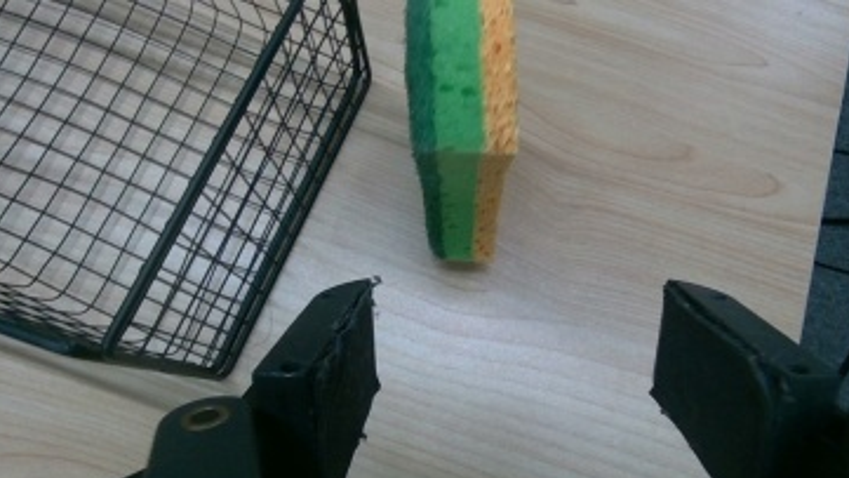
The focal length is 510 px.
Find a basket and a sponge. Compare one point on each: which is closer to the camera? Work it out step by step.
Basket: pixel (165, 109), depth ≈ 22.2 cm
Sponge: pixel (459, 29), depth ≈ 12.1 cm
Compare the depths: 12.1 < 22.2
Closer to the camera: sponge
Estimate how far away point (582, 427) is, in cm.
19.6
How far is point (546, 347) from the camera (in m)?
0.203
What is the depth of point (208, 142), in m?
0.218
